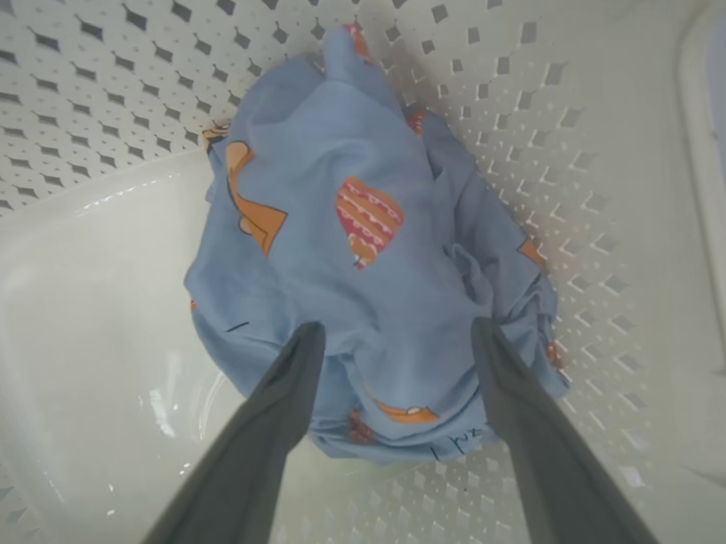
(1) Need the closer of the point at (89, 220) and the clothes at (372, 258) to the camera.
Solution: clothes at (372, 258)
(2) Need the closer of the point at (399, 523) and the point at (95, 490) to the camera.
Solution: point at (399, 523)
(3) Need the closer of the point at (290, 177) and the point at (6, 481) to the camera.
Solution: point at (290, 177)
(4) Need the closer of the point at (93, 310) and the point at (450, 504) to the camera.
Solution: point at (450, 504)
